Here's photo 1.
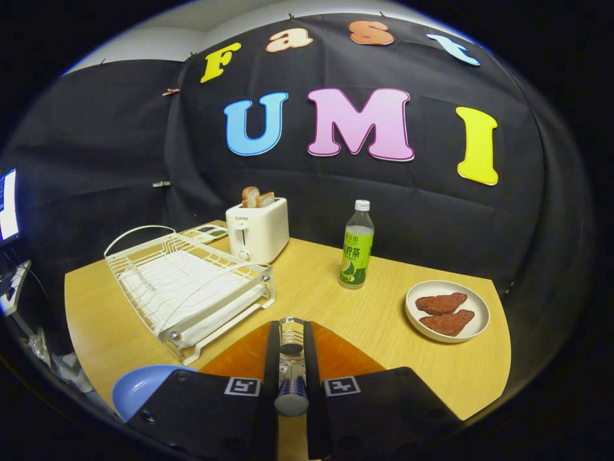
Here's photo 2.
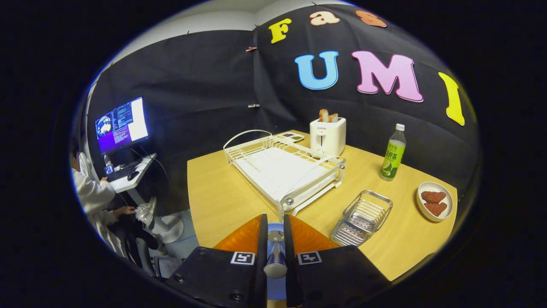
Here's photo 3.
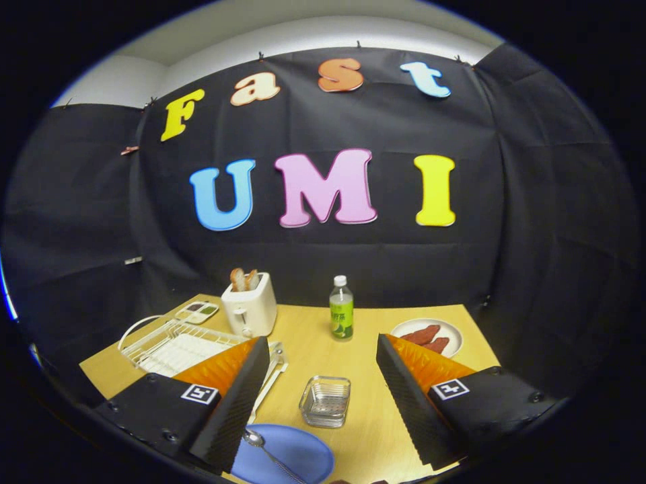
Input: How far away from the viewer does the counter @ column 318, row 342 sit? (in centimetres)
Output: 55.0 cm
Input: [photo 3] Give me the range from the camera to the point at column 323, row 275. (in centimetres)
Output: 81.5 cm
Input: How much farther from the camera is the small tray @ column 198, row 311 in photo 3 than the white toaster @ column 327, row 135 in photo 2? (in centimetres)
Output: 22.0 cm
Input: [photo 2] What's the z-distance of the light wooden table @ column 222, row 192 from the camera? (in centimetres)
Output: 41.8 cm
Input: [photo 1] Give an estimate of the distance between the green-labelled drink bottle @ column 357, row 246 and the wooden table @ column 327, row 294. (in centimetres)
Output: 13.6 cm
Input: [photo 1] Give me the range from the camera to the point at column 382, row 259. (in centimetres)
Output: 56.9 cm
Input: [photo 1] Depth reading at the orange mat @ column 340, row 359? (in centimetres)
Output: 8.4 cm
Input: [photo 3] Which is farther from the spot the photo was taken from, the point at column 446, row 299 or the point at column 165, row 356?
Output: the point at column 446, row 299
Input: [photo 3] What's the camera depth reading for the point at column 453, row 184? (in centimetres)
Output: 69.7 cm
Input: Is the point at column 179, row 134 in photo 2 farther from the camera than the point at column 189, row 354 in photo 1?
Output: yep
